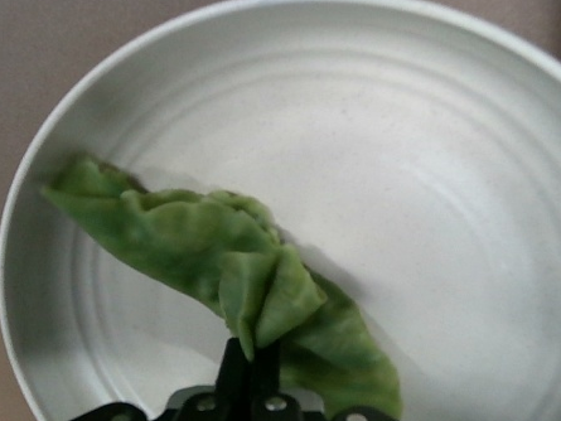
Relative to the camera, point <139, 337> sits at a depth of 17.2 centimetres.
The z-distance from the camera to point <557, 340> is 14.3 centimetres.
The z-distance from the camera to point <497, 223> is 13.8 centimetres.
From where the picture was taken, point <168, 83> is about 13.5 centimetres away.
Point <156, 130> appears at a camera distance of 14.5 centimetres.
The camera sees point <39, 407> at a depth of 16.5 centimetres.
In this image, the depth of point <37, 397> is roughly 16.6 centimetres.
